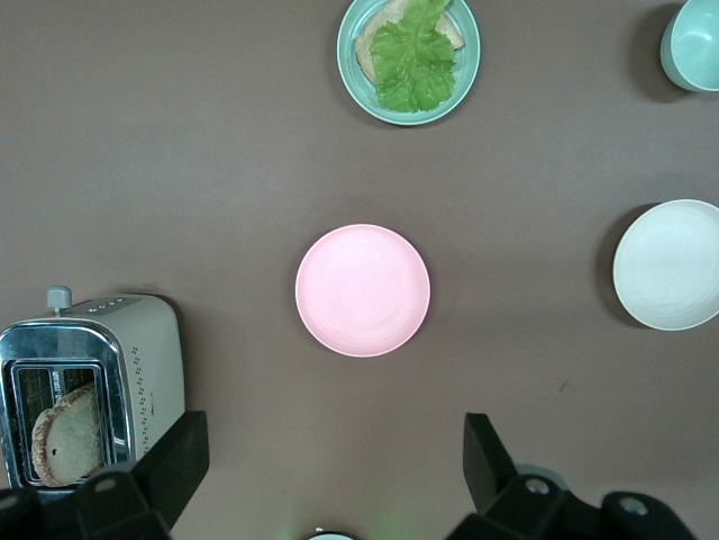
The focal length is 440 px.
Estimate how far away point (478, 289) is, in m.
0.671
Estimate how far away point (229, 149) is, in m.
0.631
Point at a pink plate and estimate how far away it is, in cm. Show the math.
Location: (362, 288)
Endpoints: (296, 290), (430, 290)
Span in the image = 430 - 296 = 134 px
True span ≈ 20.0 cm
Depth = focal length · true span / span in the image = 440 · 20.0 / 134 = 65.7 cm
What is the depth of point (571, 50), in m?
0.616
